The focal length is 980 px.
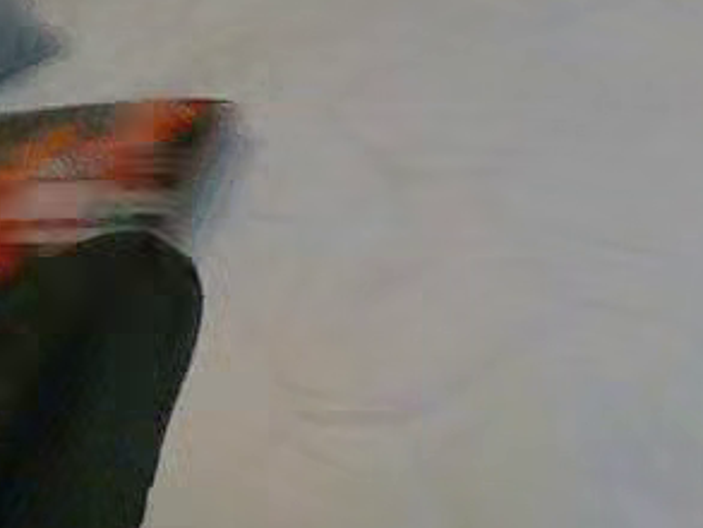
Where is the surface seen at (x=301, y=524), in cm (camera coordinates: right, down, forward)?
(-1.6, 8.5, 32.6)

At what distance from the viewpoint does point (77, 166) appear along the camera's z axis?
442 mm

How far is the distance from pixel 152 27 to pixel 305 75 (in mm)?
123

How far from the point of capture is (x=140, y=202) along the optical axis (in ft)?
1.35

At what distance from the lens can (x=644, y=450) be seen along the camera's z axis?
1.032 feet

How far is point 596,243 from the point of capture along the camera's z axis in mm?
377

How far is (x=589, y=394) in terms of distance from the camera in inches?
13.01

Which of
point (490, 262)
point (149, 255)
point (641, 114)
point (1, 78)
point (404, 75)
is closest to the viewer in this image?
point (149, 255)

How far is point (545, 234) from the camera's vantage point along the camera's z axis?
386 millimetres

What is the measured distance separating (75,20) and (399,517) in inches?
15.82

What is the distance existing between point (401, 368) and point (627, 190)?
125 mm

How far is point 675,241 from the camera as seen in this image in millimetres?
370

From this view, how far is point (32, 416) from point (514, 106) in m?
0.40

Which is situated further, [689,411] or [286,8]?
[286,8]

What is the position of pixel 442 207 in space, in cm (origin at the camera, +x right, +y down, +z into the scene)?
(3.8, -2.4, 40.8)

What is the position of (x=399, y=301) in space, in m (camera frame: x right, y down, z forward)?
(0.019, 0.014, 0.374)

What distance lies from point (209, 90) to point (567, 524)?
0.983 feet

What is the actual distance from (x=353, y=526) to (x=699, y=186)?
0.20 m

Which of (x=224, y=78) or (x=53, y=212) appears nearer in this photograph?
(x=53, y=212)

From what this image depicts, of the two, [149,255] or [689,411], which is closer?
[149,255]

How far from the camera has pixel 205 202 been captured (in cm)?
42.7

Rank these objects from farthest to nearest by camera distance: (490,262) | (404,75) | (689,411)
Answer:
(404,75) > (490,262) > (689,411)

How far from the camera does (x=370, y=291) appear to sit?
1.244 feet
